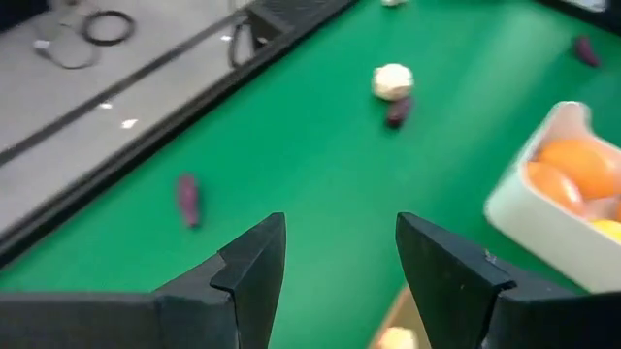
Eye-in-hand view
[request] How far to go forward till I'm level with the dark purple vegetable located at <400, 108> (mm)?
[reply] I'd say 298 mm.
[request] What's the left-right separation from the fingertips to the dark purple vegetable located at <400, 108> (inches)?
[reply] 3.8 in to the right, more or less.
